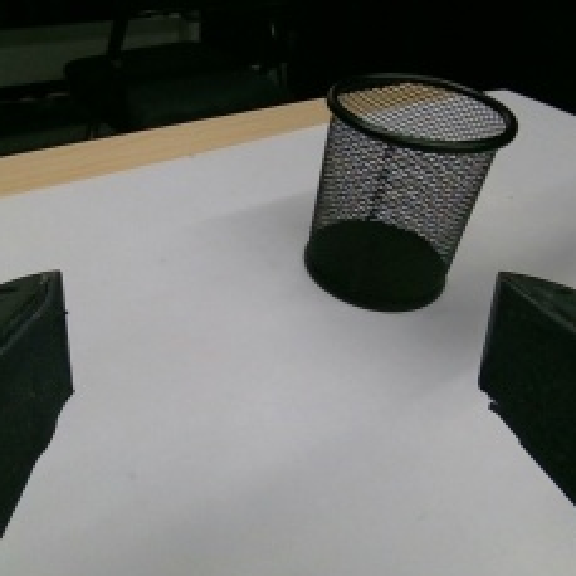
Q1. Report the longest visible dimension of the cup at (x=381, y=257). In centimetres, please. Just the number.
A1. 12.5

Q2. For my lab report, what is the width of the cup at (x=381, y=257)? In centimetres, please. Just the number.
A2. 7.6

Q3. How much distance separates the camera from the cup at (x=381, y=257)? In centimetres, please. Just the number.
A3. 27.8

